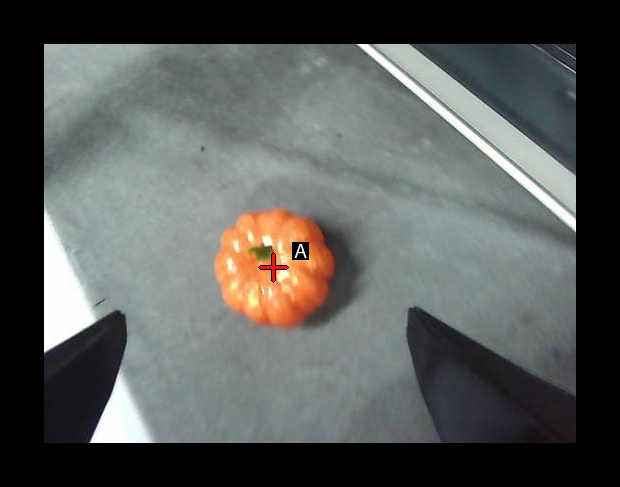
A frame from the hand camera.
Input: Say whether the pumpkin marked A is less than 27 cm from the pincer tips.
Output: yes
